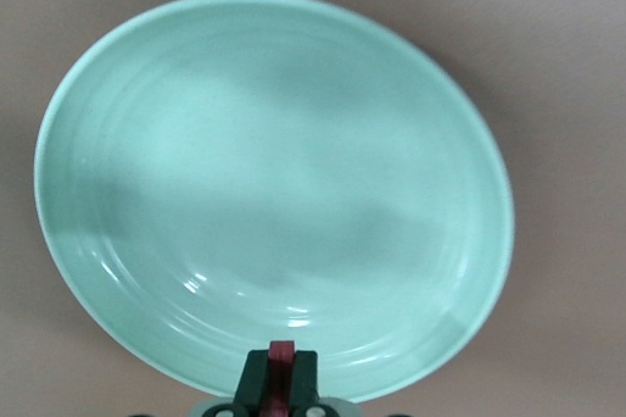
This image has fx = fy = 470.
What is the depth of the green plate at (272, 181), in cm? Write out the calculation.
Actual span ≈ 19.0 cm
Edges: (34, 185), (512, 206)
Span in the image = √((512 − 34)² + (206 − 185)²) = 478 px
Distance from the camera = focal length × actual span / span in the image = 470 × 19.0 / 478 = 18.7 cm
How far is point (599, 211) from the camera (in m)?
0.201
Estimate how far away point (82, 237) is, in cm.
21.4
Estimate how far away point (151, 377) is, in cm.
28.4
